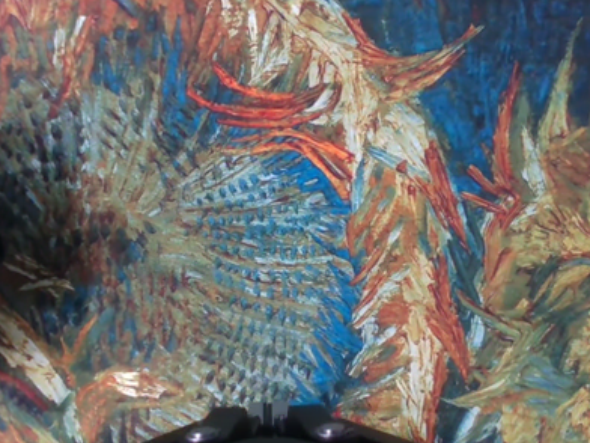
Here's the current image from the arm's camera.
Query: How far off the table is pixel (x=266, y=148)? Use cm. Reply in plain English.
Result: Its height is 0.0 cm.
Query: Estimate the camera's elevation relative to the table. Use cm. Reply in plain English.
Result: It's 42.8 cm up.
